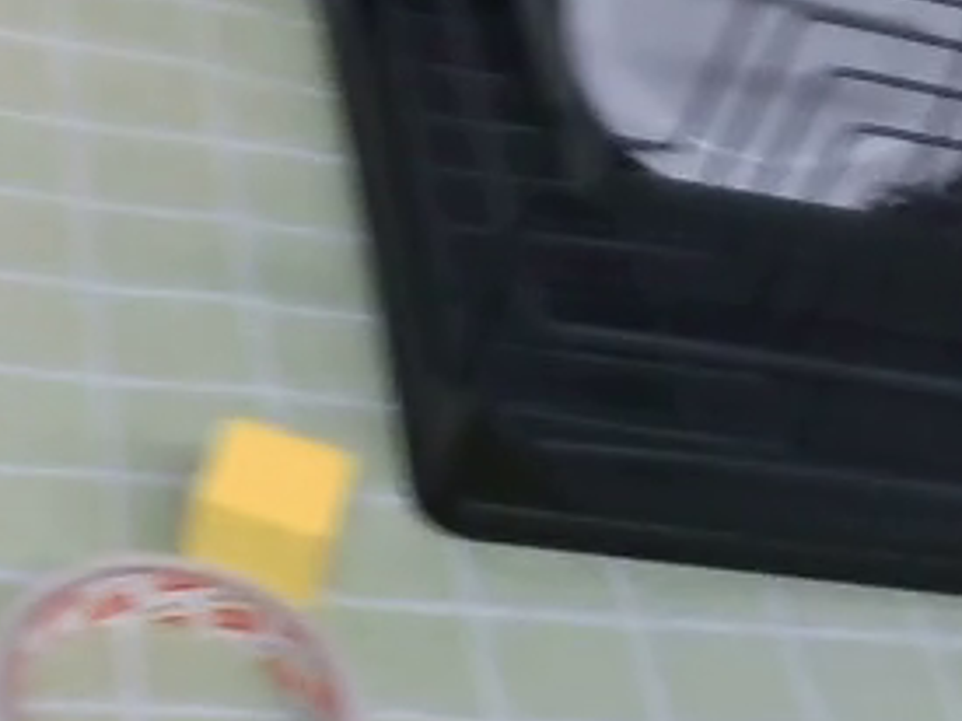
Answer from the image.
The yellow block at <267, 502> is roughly 3.8 cm across.
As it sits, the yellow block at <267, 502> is 3.9 cm tall.
